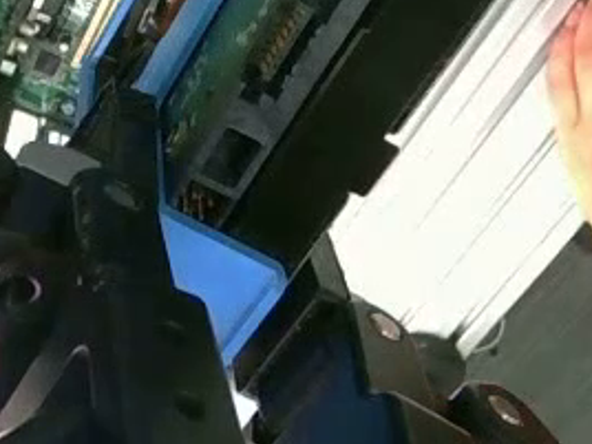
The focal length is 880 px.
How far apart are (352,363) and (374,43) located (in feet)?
0.146

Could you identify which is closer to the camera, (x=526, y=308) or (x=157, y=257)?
(x=157, y=257)

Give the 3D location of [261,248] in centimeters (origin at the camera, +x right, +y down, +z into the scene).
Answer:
(-0.6, 0.4, 13.9)

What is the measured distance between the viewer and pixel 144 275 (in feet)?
0.332

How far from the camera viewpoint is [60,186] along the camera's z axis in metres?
0.122

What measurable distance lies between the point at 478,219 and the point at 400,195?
0.179ft

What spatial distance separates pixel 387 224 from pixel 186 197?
1.424 feet

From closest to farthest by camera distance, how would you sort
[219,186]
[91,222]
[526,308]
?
[91,222], [219,186], [526,308]

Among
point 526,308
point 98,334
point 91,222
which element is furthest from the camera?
point 526,308

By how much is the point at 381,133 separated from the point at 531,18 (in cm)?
40.5

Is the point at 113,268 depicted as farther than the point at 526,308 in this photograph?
No

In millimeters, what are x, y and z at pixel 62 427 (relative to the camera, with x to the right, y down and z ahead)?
(-23, 20, 83)

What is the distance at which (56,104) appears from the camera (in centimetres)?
46.0

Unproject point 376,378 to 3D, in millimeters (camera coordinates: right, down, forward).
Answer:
(10, 21, 118)

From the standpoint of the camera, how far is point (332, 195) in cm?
13.7

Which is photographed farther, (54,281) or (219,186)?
(219,186)

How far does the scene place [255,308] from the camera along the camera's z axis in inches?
5.34

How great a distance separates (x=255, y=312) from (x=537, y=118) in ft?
1.435

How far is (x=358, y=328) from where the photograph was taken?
5.06 inches

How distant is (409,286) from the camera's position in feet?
1.935

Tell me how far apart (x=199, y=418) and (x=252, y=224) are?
0.187ft

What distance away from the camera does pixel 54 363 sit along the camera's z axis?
0.100 metres

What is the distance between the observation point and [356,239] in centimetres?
56.4
